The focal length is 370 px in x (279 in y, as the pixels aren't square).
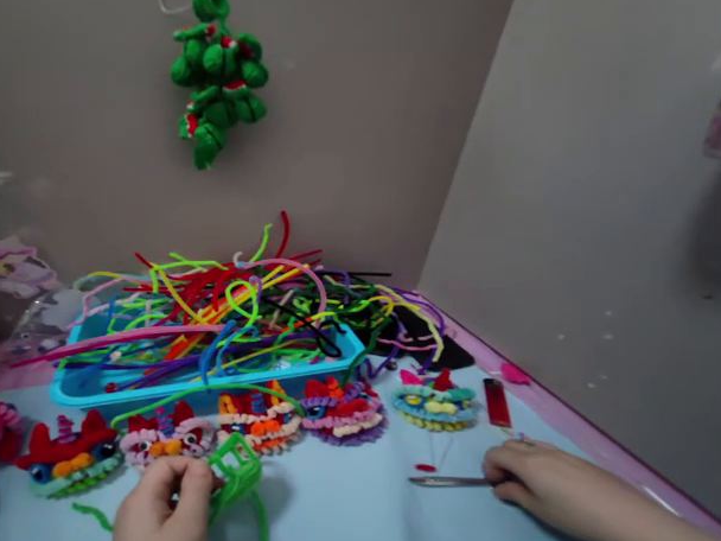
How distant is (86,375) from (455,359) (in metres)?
0.48

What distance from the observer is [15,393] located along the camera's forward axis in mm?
357

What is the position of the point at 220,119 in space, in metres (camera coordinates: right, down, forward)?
(-0.140, -0.196, 0.373)

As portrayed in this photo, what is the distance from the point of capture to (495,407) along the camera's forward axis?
47.5cm

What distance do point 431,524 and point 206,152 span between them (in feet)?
1.66

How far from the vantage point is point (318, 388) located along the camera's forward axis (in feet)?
1.29

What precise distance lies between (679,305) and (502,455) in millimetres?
229

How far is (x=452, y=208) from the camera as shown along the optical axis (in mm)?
628

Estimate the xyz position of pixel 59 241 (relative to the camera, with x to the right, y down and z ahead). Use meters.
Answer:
(-0.391, -0.055, 0.421)

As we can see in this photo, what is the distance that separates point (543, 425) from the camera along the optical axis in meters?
0.46

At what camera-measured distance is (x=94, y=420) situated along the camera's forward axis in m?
0.31

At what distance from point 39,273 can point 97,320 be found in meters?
0.11

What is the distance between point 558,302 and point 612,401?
144mm

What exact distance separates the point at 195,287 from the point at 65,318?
0.714 ft

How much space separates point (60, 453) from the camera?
26.2 centimetres

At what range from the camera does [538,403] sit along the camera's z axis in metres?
0.49

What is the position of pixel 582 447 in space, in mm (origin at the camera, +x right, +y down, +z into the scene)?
(231, 255, 440)

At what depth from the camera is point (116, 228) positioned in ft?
1.51
